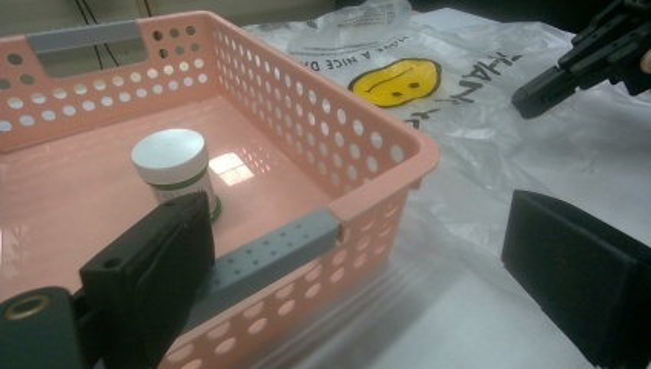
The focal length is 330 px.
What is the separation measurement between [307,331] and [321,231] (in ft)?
0.279

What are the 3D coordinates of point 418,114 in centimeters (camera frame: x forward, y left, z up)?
(33.7, -9.4, 7.1)

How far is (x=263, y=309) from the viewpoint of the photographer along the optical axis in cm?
14.4

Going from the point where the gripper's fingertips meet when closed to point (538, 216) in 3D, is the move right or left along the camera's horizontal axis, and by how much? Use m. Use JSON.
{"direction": "right", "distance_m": 0.042}

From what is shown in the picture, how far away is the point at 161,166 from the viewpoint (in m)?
0.181

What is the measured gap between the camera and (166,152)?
190mm

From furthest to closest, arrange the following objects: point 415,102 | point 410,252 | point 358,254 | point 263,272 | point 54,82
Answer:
point 415,102, point 54,82, point 410,252, point 358,254, point 263,272

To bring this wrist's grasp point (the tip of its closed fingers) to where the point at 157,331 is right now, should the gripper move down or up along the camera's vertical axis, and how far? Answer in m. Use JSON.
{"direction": "down", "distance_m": 0.020}

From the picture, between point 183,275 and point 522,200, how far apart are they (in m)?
0.084

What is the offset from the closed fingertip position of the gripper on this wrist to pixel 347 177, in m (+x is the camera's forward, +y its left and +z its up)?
(0.099, -0.004, 0.012)

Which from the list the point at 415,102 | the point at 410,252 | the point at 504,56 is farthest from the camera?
the point at 504,56

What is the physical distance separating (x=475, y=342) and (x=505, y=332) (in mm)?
18

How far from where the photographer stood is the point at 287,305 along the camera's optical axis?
0.155 m

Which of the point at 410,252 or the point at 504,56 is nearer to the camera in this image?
the point at 410,252

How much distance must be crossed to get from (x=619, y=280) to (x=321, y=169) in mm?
187

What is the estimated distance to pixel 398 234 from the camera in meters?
0.219

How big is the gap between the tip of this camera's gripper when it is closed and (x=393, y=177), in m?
0.029

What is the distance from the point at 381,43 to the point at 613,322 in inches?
17.85

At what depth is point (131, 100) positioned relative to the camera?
0.315 meters

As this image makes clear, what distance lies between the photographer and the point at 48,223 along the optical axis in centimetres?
22.2

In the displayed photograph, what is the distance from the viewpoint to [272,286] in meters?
0.139

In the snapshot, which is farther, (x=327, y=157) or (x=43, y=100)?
(x=43, y=100)

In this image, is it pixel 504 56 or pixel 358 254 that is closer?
pixel 358 254

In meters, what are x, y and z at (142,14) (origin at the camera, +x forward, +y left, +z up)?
(1.287, 0.716, 0.663)

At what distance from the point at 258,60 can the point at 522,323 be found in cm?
24.8

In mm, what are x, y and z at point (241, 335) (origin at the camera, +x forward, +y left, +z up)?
(145, 37, -66)

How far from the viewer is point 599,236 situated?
66 mm
